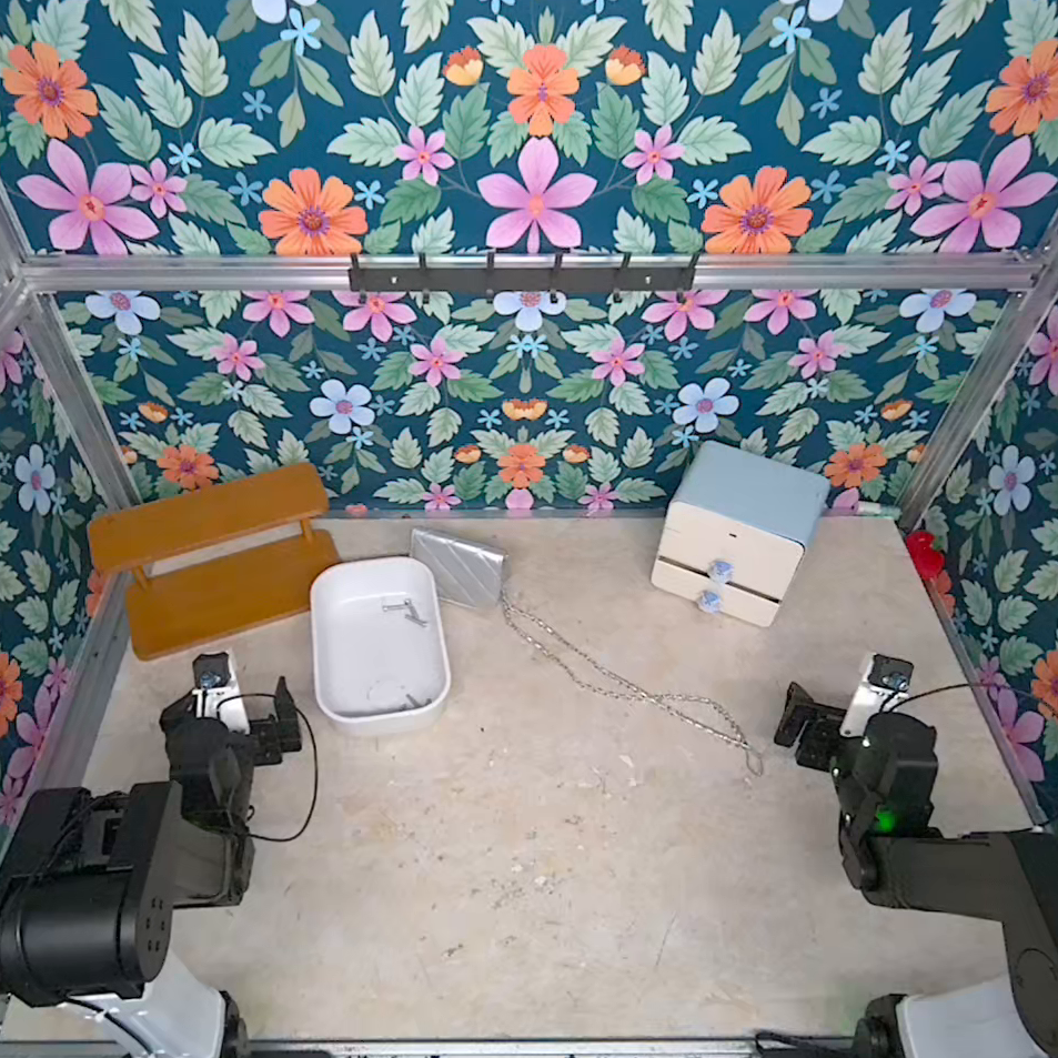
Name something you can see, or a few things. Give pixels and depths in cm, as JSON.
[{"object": "white plastic storage tray", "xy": [376, 625], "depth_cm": 110.1}, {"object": "orange wooden two-tier shelf", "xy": [230, 555], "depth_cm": 117.1}, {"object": "small white drawer cabinet", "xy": [736, 527], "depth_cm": 99.5}]
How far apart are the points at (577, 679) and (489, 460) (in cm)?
35.7
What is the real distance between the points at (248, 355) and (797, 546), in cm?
73.2
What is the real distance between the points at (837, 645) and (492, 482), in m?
0.533
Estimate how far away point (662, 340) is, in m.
1.045
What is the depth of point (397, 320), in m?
1.019
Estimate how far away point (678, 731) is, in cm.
99.8
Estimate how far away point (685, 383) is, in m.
1.096
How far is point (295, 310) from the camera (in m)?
1.007
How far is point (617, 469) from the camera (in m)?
1.204
